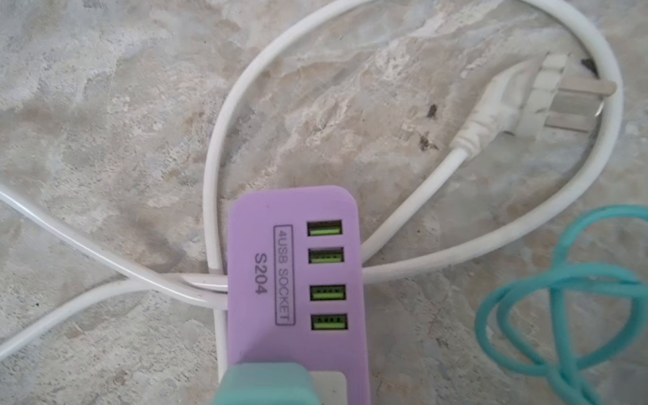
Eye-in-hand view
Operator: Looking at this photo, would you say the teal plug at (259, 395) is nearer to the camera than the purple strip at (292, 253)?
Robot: yes
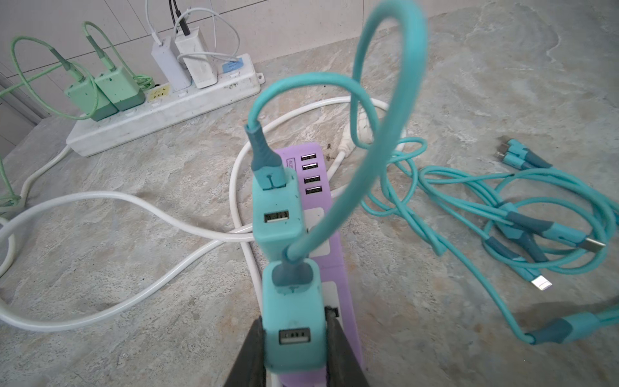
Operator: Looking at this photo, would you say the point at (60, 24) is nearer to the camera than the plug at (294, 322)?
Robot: no
